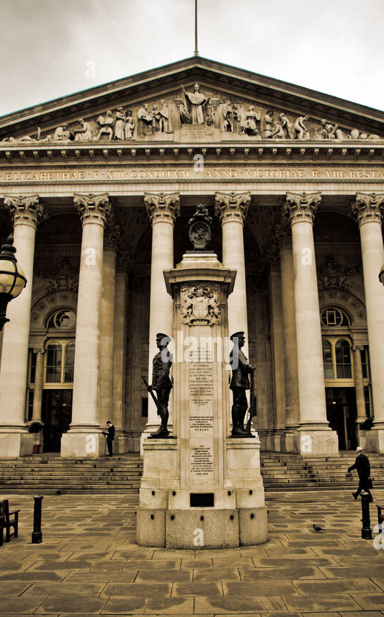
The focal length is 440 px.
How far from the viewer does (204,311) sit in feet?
30.4

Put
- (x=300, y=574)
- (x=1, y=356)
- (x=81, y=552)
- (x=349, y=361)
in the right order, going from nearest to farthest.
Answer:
(x=300, y=574) → (x=81, y=552) → (x=1, y=356) → (x=349, y=361)

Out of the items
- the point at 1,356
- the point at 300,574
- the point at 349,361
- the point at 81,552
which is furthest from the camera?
the point at 349,361

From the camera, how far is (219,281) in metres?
9.48

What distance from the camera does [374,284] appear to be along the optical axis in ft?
76.8

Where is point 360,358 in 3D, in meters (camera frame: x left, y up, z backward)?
(-11.11, -3.38, -28.37)

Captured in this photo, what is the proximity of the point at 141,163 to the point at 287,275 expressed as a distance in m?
10.5

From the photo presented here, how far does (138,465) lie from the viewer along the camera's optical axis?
1863cm

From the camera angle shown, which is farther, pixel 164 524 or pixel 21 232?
pixel 21 232

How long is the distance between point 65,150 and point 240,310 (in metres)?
13.2

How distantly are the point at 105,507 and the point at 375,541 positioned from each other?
8.36 m

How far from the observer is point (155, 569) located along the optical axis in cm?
629

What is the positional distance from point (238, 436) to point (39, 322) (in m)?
23.7

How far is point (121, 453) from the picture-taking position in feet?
83.2

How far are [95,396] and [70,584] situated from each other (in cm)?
1699

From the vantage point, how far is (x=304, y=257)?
24167 mm

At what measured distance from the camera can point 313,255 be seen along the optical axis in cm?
2419

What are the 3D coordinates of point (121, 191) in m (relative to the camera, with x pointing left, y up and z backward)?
(3.85, 6.19, -25.52)

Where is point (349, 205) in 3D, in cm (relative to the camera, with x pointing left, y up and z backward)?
(-915, 579, -2663)

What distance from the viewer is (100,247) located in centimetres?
2482

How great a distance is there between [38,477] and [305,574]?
14304 mm

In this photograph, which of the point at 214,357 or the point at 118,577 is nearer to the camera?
the point at 118,577
